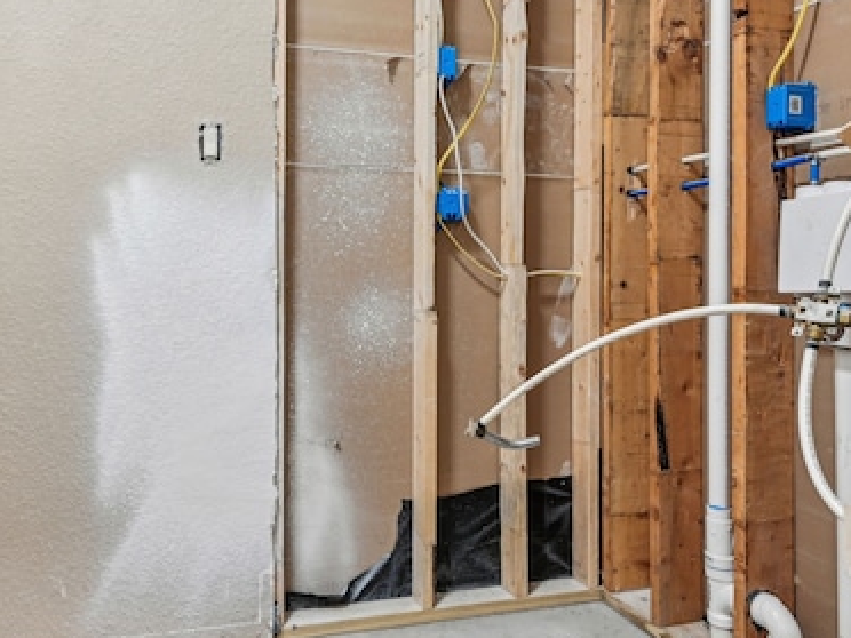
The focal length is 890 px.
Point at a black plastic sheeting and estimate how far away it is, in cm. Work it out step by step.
Location: (467, 545)
Edges: (289, 602), (570, 513)
Apparent span = sqrt((570 - 289)**2 + (602 - 513)**2) = 295 px
Physical span ~ 78.4 cm
Depth = focal length * physical span / apparent span = 890 * 78.4 / 295 = 236.5 cm
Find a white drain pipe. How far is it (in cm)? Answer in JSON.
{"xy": [719, 293], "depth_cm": 201.1}
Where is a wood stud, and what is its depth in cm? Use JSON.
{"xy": [675, 264], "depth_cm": 219.8}
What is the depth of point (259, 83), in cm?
214.9
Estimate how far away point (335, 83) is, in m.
2.265
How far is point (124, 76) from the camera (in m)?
2.075
